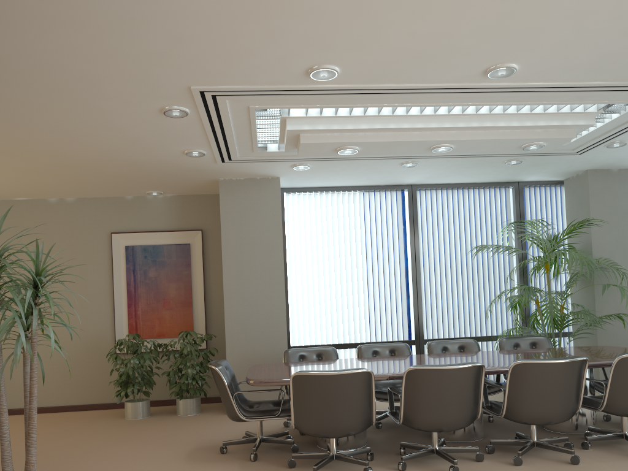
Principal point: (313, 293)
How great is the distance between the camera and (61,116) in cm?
457

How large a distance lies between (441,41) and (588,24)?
0.90 meters

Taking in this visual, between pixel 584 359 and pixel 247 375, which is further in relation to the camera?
pixel 247 375

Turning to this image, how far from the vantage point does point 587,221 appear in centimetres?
682

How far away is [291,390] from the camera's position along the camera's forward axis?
4.20 metres

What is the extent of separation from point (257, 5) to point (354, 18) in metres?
0.58

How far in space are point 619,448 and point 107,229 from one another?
22.3ft

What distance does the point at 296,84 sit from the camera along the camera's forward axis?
4.13 meters

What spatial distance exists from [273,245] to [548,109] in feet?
11.6

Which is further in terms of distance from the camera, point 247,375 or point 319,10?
point 247,375

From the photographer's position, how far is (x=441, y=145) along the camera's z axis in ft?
17.3

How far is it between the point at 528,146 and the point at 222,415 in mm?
4718

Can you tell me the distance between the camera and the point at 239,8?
3.05 meters

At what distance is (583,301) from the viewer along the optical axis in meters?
7.67

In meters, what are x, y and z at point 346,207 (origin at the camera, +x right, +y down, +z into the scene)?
(0.48, -1.25, 7.92)

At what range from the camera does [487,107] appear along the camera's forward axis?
4.98 meters

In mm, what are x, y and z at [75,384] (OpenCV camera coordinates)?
(-3387, 1296, 7688)

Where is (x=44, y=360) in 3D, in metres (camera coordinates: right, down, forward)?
(-3.82, 0.96, 7.66)

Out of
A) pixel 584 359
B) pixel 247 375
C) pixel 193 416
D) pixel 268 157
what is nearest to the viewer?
pixel 584 359

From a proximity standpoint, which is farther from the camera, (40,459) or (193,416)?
(193,416)

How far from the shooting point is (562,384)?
4.21 meters

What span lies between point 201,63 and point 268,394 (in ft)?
14.3

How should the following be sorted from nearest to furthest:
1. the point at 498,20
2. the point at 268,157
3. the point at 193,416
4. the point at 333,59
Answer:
the point at 498,20, the point at 333,59, the point at 268,157, the point at 193,416
